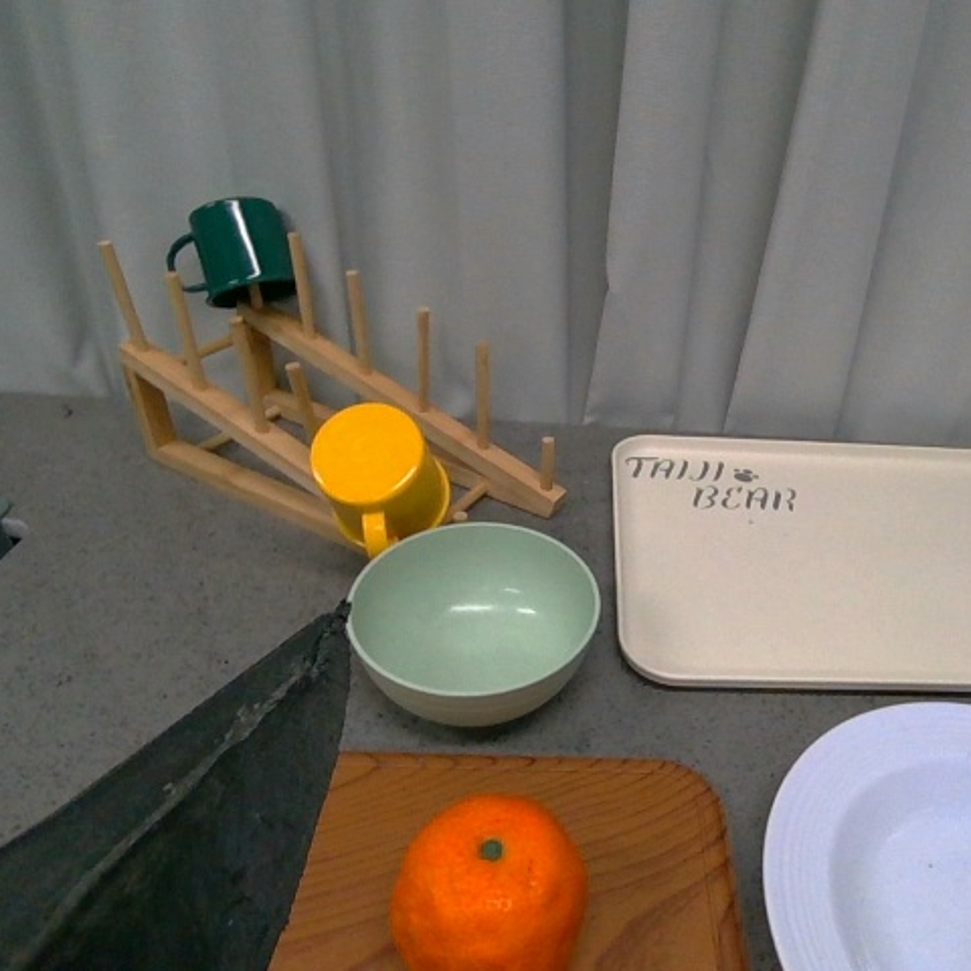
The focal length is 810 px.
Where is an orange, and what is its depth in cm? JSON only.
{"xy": [488, 883], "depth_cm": 28.5}
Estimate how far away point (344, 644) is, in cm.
9.8
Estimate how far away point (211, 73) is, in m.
0.586
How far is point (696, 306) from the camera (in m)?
0.671
